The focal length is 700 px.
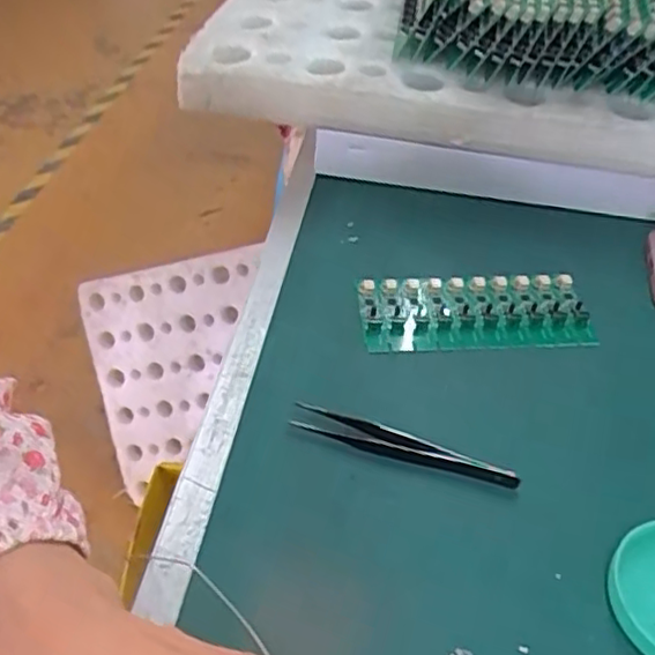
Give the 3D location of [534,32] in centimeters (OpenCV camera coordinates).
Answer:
(13.2, -18.8, 45.0)

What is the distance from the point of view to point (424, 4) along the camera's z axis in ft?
1.57

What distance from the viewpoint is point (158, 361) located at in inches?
41.94

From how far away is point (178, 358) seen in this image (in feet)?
3.47

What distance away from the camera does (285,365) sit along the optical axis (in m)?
0.38

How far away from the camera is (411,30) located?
0.50 m

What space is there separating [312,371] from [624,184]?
0.837 feet

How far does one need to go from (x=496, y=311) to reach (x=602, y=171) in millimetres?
131

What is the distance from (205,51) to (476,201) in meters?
0.22

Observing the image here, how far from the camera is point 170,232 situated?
1.92 metres

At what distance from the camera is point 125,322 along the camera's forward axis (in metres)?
1.07

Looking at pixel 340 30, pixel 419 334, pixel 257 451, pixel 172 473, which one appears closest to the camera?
pixel 257 451

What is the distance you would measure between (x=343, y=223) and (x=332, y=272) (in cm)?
5.1

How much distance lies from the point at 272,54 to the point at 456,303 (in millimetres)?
228

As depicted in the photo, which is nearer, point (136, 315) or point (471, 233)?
point (471, 233)

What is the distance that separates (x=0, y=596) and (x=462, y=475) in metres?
0.21

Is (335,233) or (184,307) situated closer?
(335,233)

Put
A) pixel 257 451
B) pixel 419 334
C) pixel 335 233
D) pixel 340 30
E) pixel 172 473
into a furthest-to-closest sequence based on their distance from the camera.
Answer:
pixel 172 473 > pixel 340 30 > pixel 335 233 > pixel 419 334 > pixel 257 451

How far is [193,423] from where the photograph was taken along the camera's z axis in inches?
41.78

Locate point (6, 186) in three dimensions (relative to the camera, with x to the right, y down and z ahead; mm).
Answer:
(-813, -357, 1784)

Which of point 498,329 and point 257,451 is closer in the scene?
point 257,451

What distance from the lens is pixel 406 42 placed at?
50.5 centimetres

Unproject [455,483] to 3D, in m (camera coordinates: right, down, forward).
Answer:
(0.063, 0.076, 0.343)
